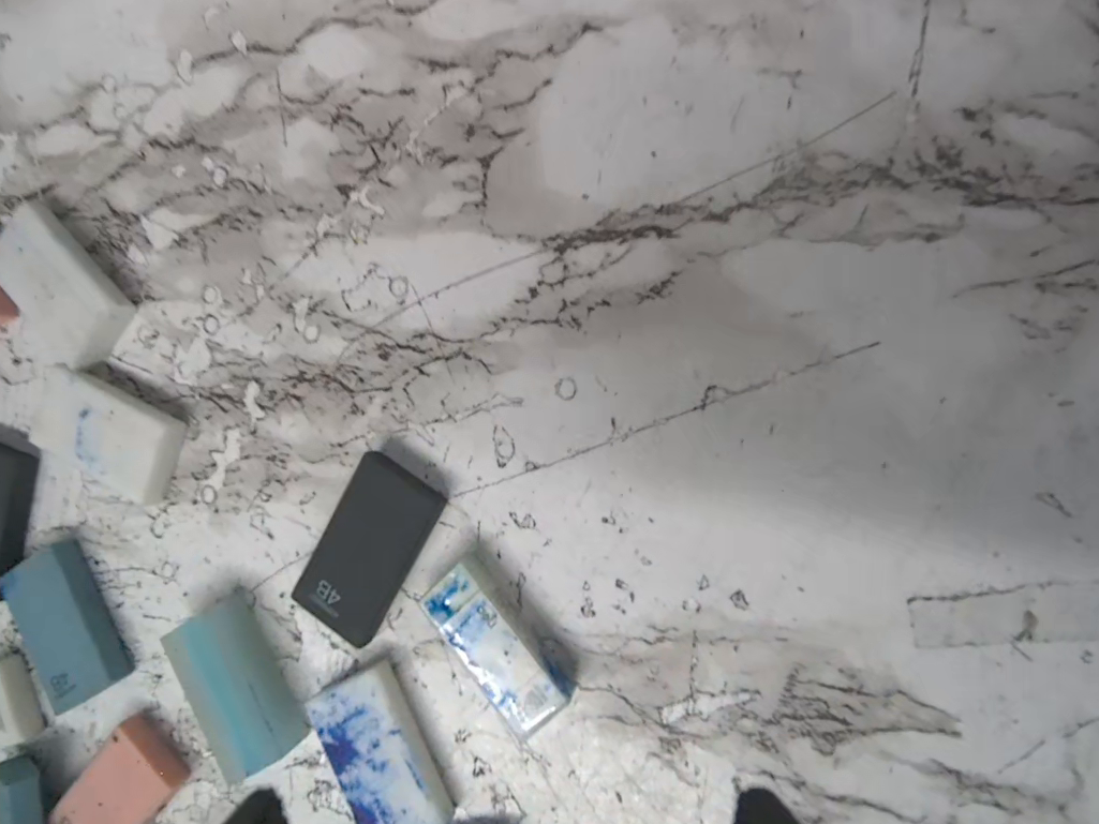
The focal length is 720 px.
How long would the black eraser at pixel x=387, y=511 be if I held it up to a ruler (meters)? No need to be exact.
0.05 m
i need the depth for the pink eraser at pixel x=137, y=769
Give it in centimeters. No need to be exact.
21 cm
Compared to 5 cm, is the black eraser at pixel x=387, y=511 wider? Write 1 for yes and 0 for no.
0
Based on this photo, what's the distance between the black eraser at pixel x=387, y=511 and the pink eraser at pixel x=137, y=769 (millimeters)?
109 mm
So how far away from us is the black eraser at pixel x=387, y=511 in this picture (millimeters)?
193 mm
